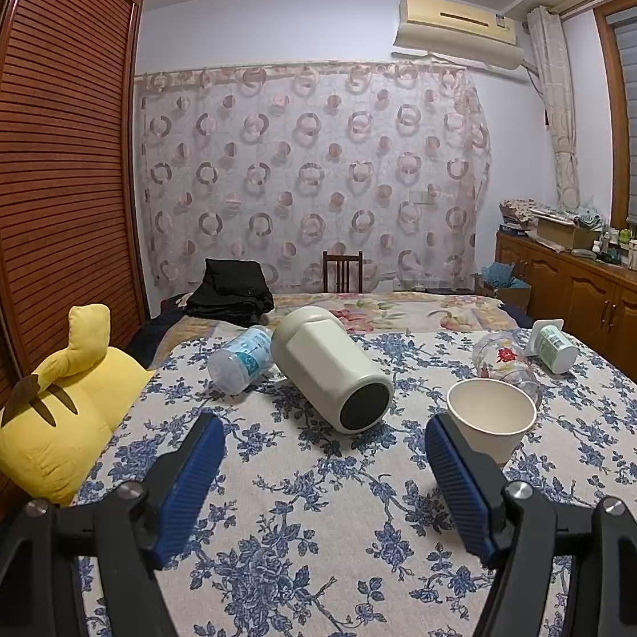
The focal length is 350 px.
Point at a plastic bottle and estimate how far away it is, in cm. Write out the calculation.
Pixel: (240, 360)
Edge pixels: (229, 340), (257, 379)
Size in pixels = sqrt((257 - 229)**2 + (379 - 340)**2) = 48 px
Real size ~ 5.4 cm
Distance = focal length * real size / size in pixels = 350 * 5.4 / 48 = 39.4 cm
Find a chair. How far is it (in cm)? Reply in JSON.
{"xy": [342, 270], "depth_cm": 224.1}
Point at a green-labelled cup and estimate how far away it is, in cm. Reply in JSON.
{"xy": [551, 342], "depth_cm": 41.5}
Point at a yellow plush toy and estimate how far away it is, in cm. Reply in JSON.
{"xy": [61, 411], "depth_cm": 47.6}
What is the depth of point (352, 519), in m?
0.236
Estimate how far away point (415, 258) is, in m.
2.228
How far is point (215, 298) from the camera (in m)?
1.287
